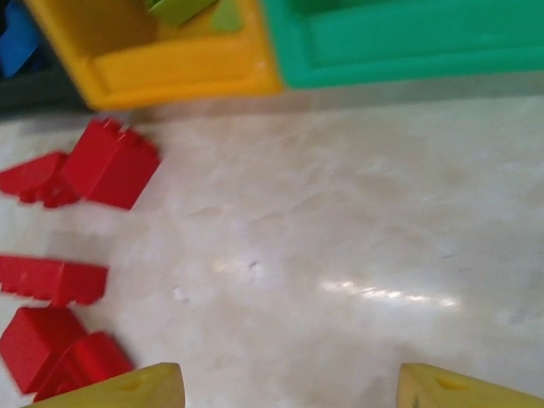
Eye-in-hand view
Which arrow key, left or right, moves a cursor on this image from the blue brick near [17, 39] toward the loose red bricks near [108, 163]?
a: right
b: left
a: right
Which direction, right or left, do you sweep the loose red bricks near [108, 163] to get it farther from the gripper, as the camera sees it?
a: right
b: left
b: left
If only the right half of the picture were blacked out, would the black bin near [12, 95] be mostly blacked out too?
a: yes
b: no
b: no
